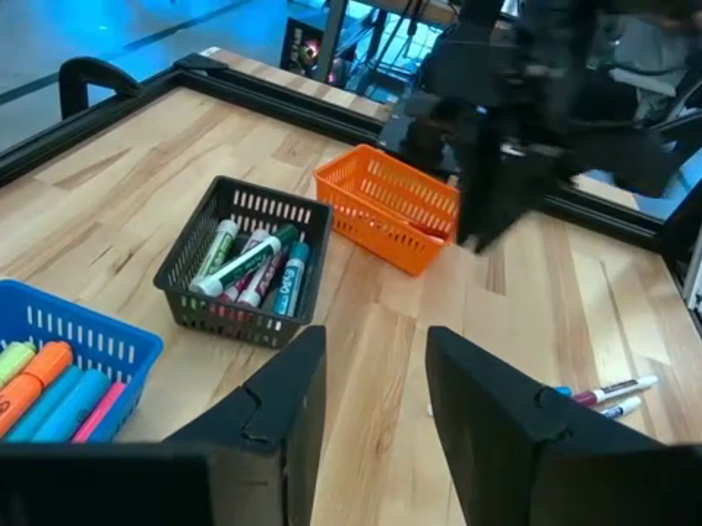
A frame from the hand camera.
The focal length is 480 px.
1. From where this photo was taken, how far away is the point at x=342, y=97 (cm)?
78.1 centimeters
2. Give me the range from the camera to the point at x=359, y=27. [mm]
2923 millimeters
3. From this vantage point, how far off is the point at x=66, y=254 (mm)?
387 millimeters
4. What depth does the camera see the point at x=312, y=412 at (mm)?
79 millimeters
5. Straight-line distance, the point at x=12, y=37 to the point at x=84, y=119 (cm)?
297.5 centimeters
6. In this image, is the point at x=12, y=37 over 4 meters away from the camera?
no
